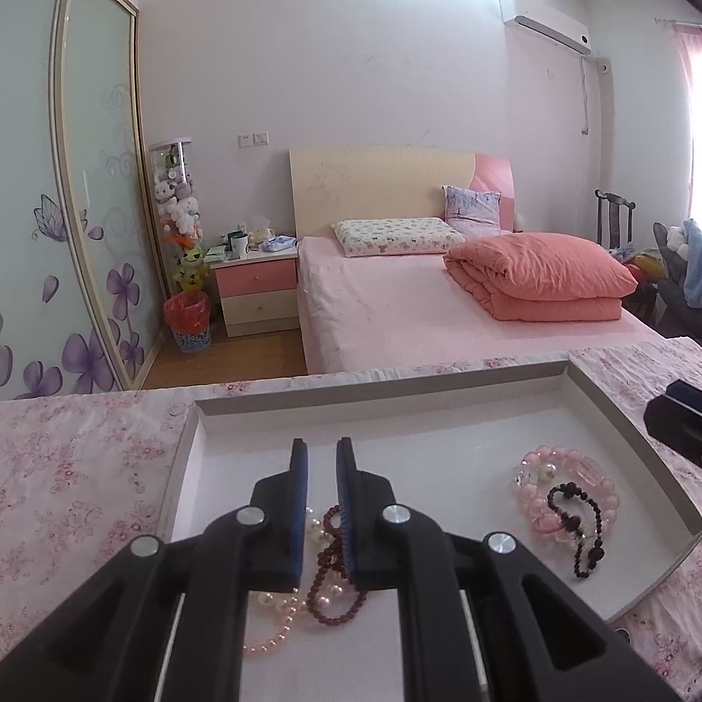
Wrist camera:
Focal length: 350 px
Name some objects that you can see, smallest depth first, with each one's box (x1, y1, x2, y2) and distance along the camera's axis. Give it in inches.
1. black bead bracelet: [546, 482, 605, 579], 5.9 in
2. dark red bead bracelet: [306, 505, 367, 626], 6.2 in
3. pearl bracelet: [243, 506, 366, 657], 6.9 in
4. folded pink quilt: [444, 233, 637, 321], 36.5 in
5. pink bed: [298, 237, 661, 373], 44.2 in
6. white patterned pillow: [332, 218, 465, 257], 63.2 in
7. red trash can: [163, 291, 210, 353], 66.9 in
8. pink nightstand: [209, 247, 299, 337], 70.9 in
9. white patterned pillow: [443, 185, 502, 240], 71.1 in

